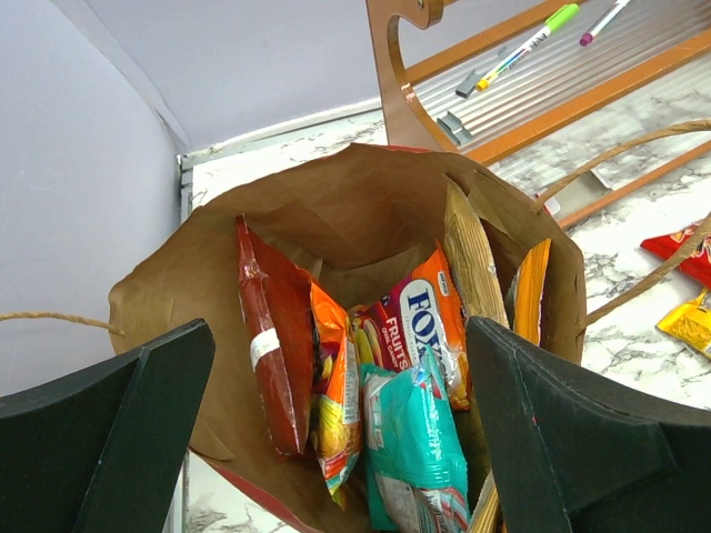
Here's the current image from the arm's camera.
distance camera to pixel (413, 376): 263 millimeters.
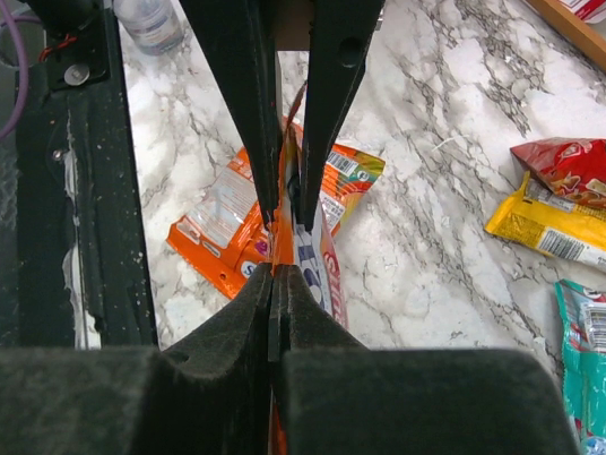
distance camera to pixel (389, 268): 392 millimeters.
